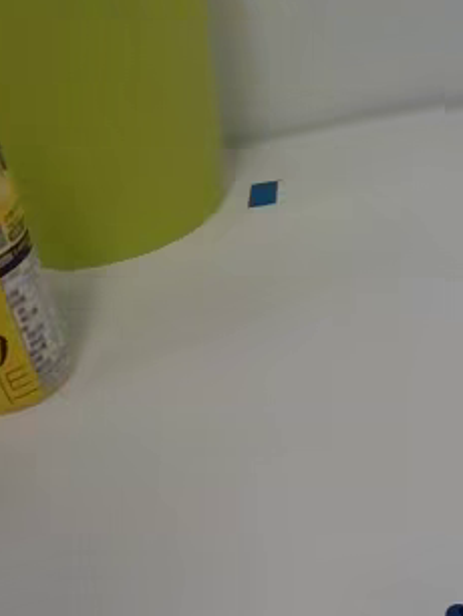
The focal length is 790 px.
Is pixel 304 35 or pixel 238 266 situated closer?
pixel 238 266

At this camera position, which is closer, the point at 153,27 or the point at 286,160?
the point at 153,27

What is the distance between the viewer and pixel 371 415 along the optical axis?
333mm

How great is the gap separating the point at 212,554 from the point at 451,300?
0.187 m

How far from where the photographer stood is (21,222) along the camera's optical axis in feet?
1.175

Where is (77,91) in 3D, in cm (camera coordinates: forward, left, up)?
(44.1, 8.5, 11.7)

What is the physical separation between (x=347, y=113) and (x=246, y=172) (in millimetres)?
100

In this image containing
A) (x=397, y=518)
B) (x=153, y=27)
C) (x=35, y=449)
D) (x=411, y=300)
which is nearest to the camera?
(x=397, y=518)

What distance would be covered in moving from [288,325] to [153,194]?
5.41 inches

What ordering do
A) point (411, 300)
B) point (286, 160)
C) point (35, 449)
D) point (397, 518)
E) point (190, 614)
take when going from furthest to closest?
point (286, 160), point (411, 300), point (35, 449), point (397, 518), point (190, 614)

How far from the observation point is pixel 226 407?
35.5 centimetres

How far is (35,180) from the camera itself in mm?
469

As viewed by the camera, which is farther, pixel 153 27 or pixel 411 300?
pixel 153 27

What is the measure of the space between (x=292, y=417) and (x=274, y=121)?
1.141ft

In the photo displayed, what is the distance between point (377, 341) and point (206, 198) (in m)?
0.189

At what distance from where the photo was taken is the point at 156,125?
470 mm

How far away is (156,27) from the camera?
0.446 metres

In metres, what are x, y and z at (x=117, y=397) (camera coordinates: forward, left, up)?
(0.375, 0.055, -0.043)

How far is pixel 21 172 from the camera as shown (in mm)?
467

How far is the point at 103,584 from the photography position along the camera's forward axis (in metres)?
0.276

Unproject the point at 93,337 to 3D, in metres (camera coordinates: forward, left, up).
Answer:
(0.428, 0.075, -0.016)

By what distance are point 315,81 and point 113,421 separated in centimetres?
35.6

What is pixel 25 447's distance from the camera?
1.161 ft
